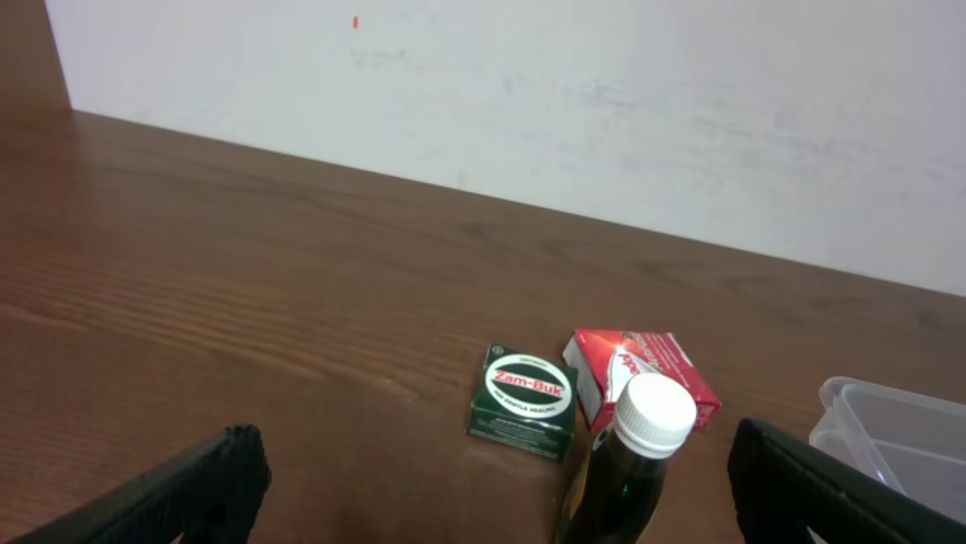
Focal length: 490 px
Query: What's nearer the camera in this picture, the green Zam-Buk box at (x=524, y=401) or the bottle? Answer in a sentence.
Result: In the depth comparison of the green Zam-Buk box at (x=524, y=401) and the bottle, the closer one is the bottle.
Query: What width must the gripper clear to close on the green Zam-Buk box at (x=524, y=401)? I need it in metres. Answer in a sentence.
Result: The physical width of the green Zam-Buk box at (x=524, y=401) comes out to 0.059 meters.
Query: depth of the red box at (x=612, y=354)
I need it in metres. Answer in a sentence.
Result: The depth at the red box at (x=612, y=354) is 0.335 meters.
